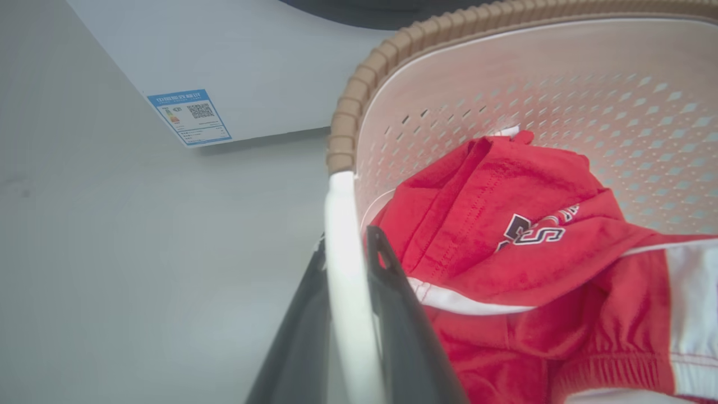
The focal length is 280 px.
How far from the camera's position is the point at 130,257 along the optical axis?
1.111 feet

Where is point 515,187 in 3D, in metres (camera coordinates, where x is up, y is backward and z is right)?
(0.020, -0.187, 0.107)

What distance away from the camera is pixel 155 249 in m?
0.341

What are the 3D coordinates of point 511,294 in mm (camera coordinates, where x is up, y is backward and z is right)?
(-49, -169, 95)

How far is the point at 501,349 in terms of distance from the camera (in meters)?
0.175

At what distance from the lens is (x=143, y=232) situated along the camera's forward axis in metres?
0.340

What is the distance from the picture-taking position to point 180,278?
338mm

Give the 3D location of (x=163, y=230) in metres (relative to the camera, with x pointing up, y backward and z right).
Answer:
(-0.018, -0.342, -0.251)

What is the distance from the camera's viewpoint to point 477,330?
17.6cm

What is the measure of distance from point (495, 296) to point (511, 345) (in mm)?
35

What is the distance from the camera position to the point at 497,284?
0.171m

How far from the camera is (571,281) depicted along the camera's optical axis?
0.161 m

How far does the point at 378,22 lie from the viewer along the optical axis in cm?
24.4
